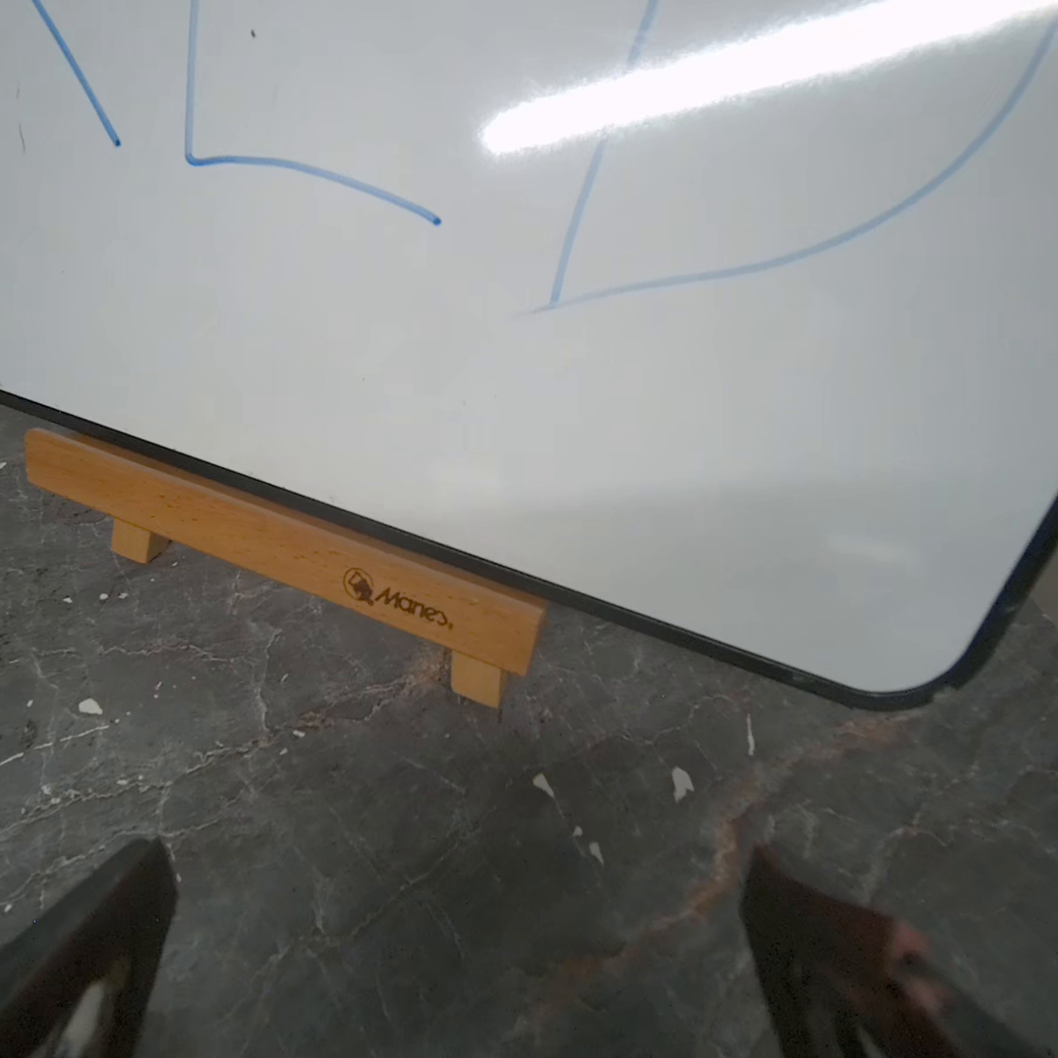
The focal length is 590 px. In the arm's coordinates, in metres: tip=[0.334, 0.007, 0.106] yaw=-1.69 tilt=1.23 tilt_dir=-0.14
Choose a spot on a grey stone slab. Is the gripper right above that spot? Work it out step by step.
Grey stone slab: at (418, 905)
Going straight down, the gripper lands at: (456, 984)
Offset right in the image ≈ -0.011 m
Offset up in the image ≈ 0.018 m
Image right, in the arm's axes = (cos(yaw), sin(yaw)) = (cos(-1.69), sin(-1.69)) = (-0.119, -0.993)
Image up, in the arm's axes = (-sin(yaw), cos(yaw)) = (0.993, -0.119)
Move = offset right × image right + offset up × image up = -0.011 × (-0.119, -0.993) + 0.018 × (0.993, -0.119) = (0.019, 0.009) m
Goal = tip + move = (0.334, 0.007) + (0.019, 0.009) = (0.353, 0.016) m
Length of the move = √(0.019² + 0.009²) = 0.021 m
Lined up (within 0.02 m)? 0.021 ≥ 0.02, so no
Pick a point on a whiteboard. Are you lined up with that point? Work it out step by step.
Whiteboard: at (682, 302)
Going straight down, the gripper lands at: (456, 984)
Offset right in the image ≈ 0.049 m
Offset up in the image ≈ 0.109 m
Image right, in the arm's axes = (cos(yaw), sin(yaw)) = (cos(-1.69), sin(-1.69)) = (-0.119, -0.993)
Image up, in the arm's axes = (-sin(yaw), cos(yaw)) = (0.993, -0.119)
Move = offset right × image right + offset up × image up = 0.049 × (-0.119, -0.993) + 0.109 × (0.993, -0.119) = (0.102, -0.062) m
Goal = tip + move = (0.334, 0.007) + (0.102, -0.062) = (0.436, -0.055) m
Length of the move = √(0.102² + (-0.062)²) = 0.119 m
Lined up (within 0.02 m)? 0.119 ≥ 0.02, so no
